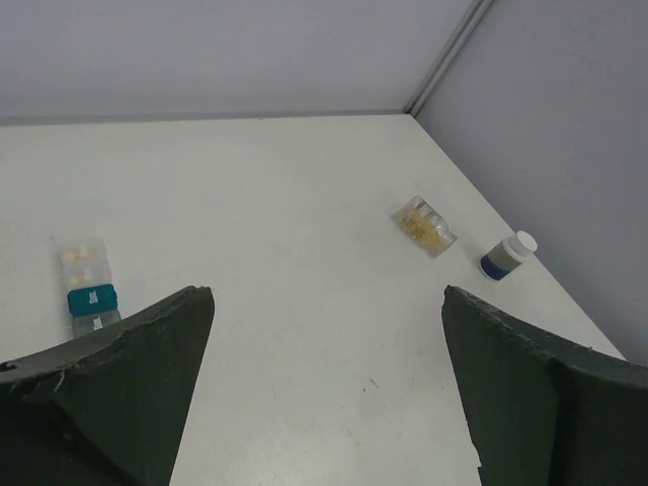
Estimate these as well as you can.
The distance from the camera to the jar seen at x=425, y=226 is 24.7 inches.
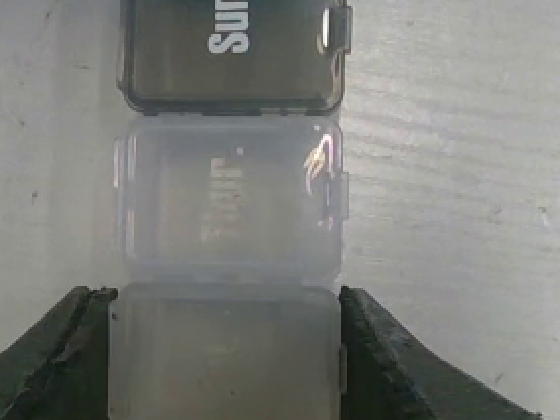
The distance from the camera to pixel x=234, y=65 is 5.3 inches.
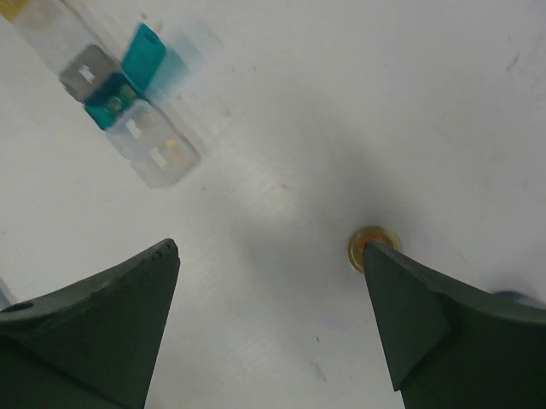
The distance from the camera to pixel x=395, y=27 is 9.4 inches.
